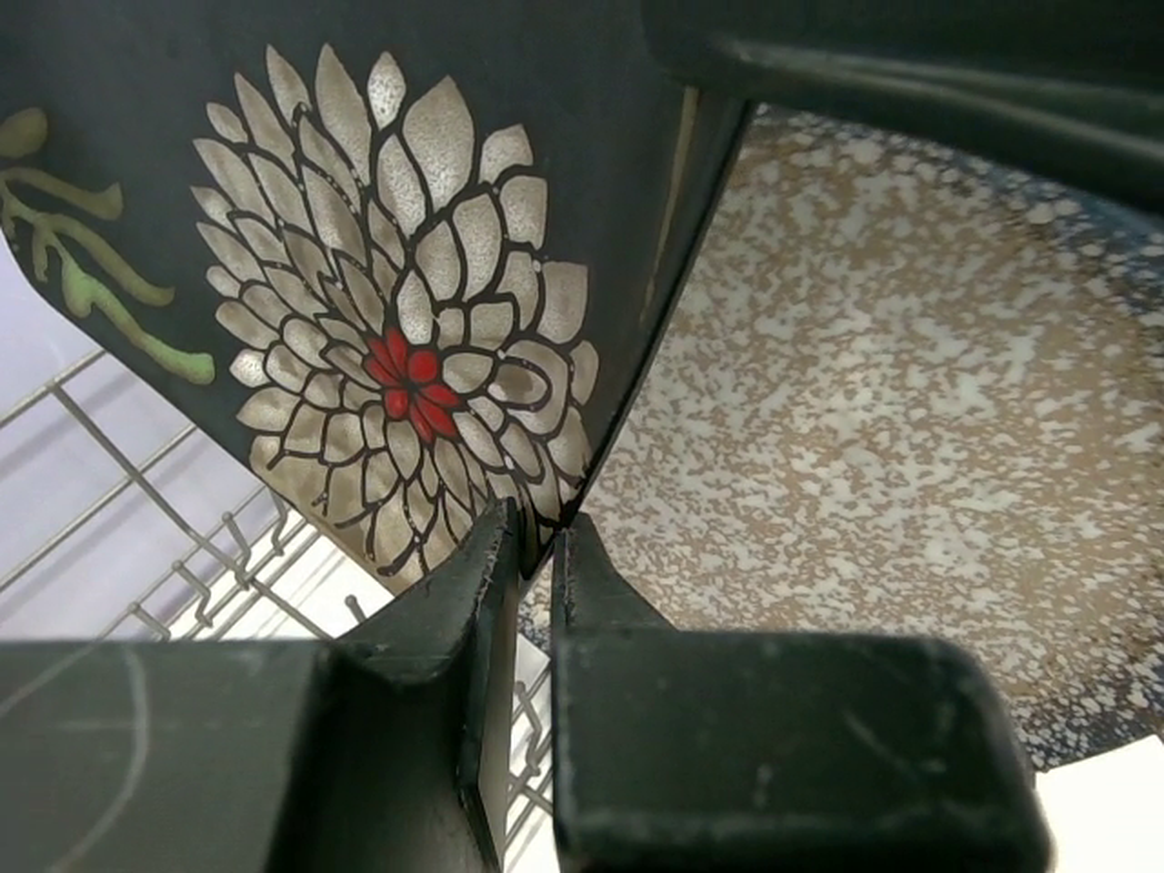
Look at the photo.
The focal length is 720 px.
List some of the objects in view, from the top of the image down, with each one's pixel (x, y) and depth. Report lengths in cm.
- brown speckled mat: [901, 384]; 18.9 cm
- metal wire rack: [260, 570]; 42.2 cm

